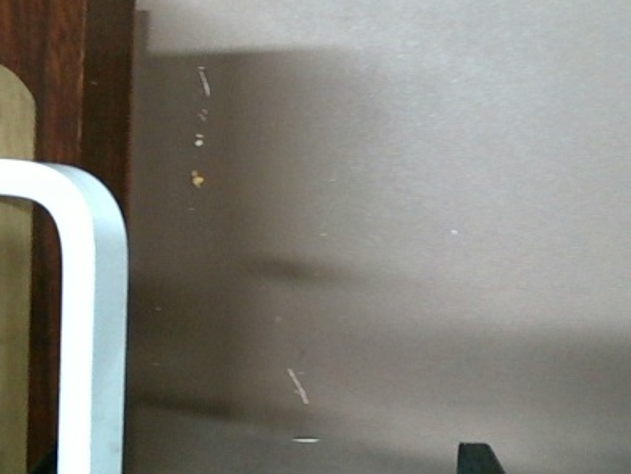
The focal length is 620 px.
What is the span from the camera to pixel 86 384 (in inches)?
4.99

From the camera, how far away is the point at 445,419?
0.254 m

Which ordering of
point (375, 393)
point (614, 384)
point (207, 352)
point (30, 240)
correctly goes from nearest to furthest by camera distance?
point (30, 240) < point (614, 384) < point (375, 393) < point (207, 352)

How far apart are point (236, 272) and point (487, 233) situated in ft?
0.363

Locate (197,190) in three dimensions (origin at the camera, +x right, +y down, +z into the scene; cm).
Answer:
(-5.4, -2.2, 28.1)

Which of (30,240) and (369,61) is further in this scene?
(369,61)

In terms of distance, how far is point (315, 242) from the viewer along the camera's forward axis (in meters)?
0.266

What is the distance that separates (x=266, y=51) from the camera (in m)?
0.267

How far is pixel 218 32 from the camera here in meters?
0.273

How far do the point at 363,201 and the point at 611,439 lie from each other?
13.3 cm

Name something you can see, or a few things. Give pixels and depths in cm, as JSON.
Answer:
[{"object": "handle", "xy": [89, 374], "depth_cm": 12.7}]

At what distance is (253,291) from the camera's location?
276 mm

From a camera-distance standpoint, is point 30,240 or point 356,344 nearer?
point 30,240

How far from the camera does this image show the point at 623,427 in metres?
0.234

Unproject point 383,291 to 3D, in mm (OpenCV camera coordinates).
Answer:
(28, 23, 258)

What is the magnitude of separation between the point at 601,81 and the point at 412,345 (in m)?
0.126

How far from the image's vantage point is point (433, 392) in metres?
0.255

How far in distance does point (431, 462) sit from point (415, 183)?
11.6 cm
